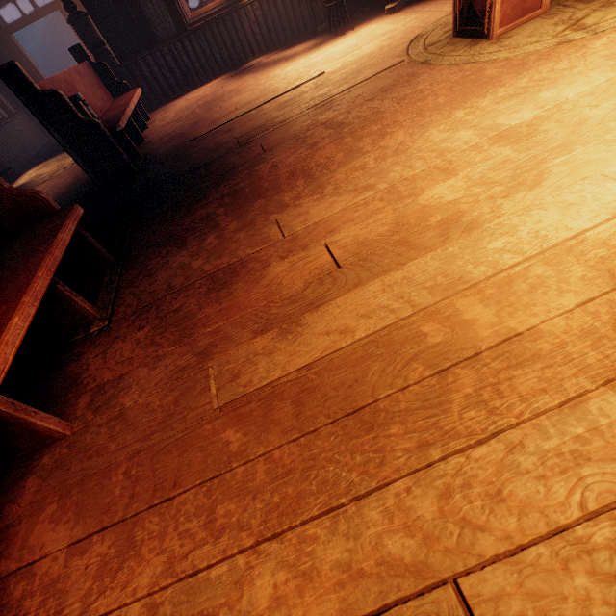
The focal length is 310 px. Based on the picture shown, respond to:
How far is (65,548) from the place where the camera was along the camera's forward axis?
3.69ft

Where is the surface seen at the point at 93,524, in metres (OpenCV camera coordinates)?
(-0.80, 0.81, 1.15)

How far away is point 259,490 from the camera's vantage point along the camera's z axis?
3.39ft

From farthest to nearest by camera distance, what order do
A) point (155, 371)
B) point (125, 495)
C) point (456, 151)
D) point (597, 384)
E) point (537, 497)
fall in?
point (456, 151) > point (155, 371) > point (125, 495) > point (597, 384) > point (537, 497)

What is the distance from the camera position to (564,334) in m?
1.03

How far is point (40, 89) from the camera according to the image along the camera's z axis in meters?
3.17

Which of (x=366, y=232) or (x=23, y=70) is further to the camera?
(x=23, y=70)

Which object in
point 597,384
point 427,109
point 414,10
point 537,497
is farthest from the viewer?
point 414,10

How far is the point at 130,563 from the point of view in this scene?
1.02 m

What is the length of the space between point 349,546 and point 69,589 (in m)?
0.97

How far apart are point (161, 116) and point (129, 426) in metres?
6.44

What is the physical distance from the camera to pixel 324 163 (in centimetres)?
240

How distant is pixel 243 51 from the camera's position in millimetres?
6422

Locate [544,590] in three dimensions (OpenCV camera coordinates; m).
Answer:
(0.53, 0.64, 0.69)

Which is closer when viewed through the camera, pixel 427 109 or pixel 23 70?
pixel 427 109

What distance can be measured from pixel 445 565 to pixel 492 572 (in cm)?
10

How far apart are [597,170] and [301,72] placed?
436 centimetres

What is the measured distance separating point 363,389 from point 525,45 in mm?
3236

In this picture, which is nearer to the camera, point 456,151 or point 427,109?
point 456,151

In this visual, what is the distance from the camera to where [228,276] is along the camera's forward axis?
1863 millimetres

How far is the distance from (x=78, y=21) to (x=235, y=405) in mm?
7957

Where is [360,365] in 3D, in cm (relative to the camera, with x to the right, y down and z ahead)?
(20, 22, 120)

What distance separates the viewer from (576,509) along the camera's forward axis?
2.50 ft
